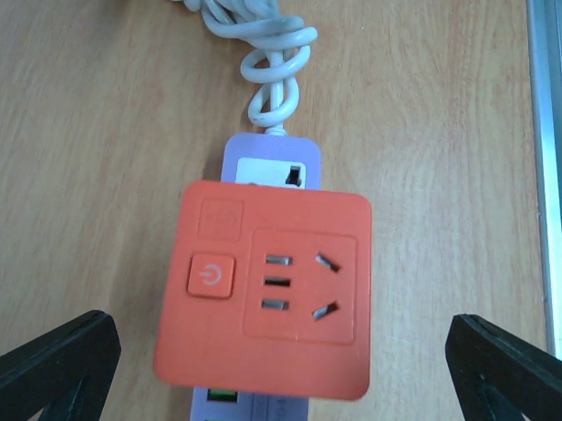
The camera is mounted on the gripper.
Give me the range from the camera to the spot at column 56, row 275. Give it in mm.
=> 186 millimeters
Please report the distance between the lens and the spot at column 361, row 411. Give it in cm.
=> 17.7 centimeters
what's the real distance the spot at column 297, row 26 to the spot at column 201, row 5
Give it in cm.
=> 6.9 centimeters
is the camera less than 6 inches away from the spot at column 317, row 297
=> yes
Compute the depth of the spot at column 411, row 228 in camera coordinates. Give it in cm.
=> 20.4 centimeters
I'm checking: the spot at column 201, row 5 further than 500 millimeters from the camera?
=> no
